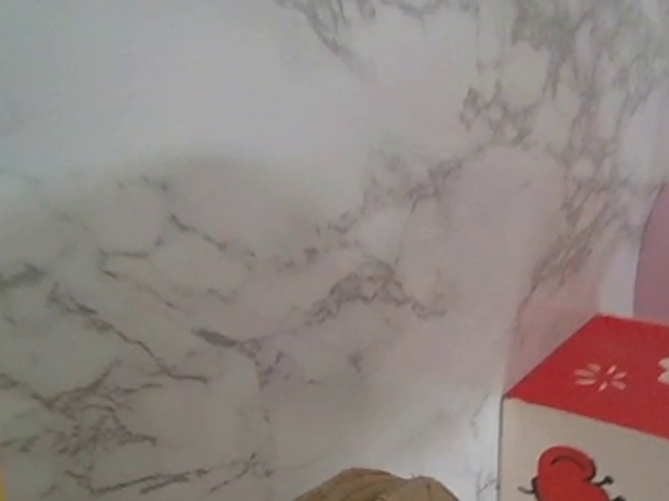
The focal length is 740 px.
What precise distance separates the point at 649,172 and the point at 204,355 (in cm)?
32.0

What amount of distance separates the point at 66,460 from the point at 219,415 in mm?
36

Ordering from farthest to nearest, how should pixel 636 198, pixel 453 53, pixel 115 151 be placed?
pixel 636 198 → pixel 453 53 → pixel 115 151

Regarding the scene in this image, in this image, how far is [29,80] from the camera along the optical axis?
0.365 feet

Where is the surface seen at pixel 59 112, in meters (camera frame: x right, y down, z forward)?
(-0.043, -0.022, 0.116)

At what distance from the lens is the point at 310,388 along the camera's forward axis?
178 millimetres

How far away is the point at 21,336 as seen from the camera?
0.116 m

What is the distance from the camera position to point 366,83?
0.180 m

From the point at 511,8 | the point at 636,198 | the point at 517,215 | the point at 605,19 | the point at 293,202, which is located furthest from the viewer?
the point at 636,198

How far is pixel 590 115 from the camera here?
310mm

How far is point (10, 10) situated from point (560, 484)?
0.782ft

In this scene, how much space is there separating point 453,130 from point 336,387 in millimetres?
84

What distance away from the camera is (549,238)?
11.45 inches

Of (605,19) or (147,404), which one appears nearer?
(147,404)

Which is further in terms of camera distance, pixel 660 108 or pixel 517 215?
pixel 660 108

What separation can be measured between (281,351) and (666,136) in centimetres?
32.8

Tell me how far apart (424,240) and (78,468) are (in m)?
0.118

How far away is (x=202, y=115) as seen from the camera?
140mm

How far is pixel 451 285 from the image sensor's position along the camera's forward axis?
0.229 metres

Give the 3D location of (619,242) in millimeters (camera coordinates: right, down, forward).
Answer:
(142, -4, 367)

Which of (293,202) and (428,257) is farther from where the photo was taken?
(428,257)

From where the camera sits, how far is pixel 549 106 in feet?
0.895

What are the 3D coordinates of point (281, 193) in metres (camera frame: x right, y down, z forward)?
(-0.011, -0.012, 0.160)
